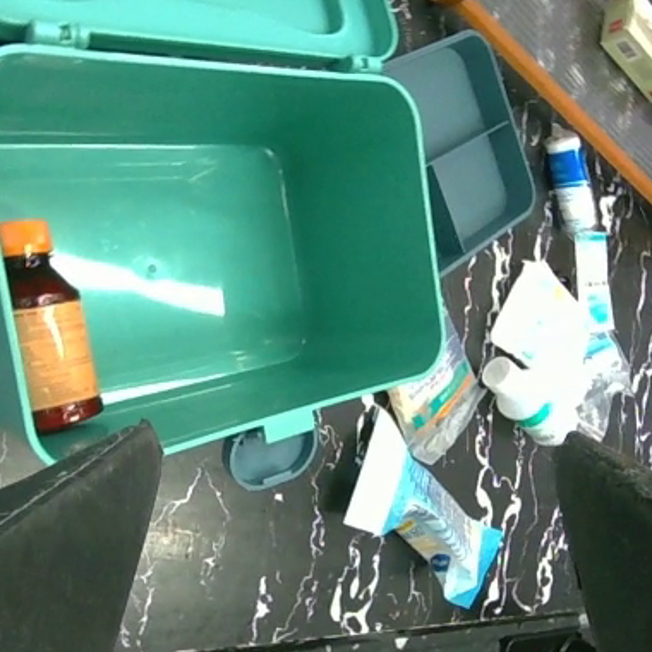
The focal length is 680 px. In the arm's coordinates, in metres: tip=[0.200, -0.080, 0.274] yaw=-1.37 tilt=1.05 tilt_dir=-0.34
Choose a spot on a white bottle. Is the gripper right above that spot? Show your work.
White bottle: at (524, 395)
Where the gripper would land: (54, 378)
Offset right in the picture ≈ 0.368 m
Offset up in the picture ≈ -0.031 m
Picture right, in the arm's axes = (cos(yaw), sin(yaw)) = (cos(-1.37), sin(-1.37)) = (0.199, -0.980)
Picture up, in the arm's axes = (-sin(yaw), cos(yaw)) = (0.980, 0.199)
Move = offset right × picture right + offset up × picture up = 0.368 × (0.199, -0.980) + (-0.031) × (0.980, 0.199) = (0.043, -0.367) m
New position = tip + move = (0.200, -0.080) + (0.043, -0.367) = (0.243, -0.447) m
Distance to move = √(0.043² + (-0.367)²) = 0.370 m
Lined up (within 0.02 m)? 0.370 ≥ 0.02, so no
